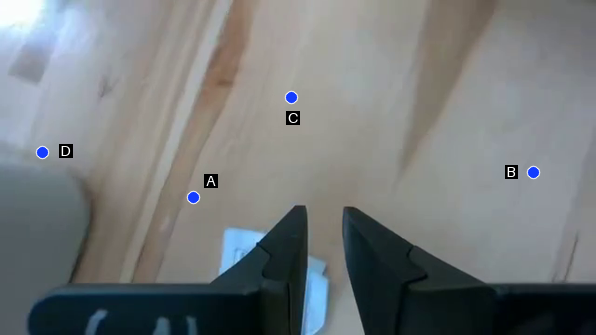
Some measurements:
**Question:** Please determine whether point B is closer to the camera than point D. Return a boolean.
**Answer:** true

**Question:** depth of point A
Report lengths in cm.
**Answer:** 14.7

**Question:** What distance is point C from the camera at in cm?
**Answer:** 14.5

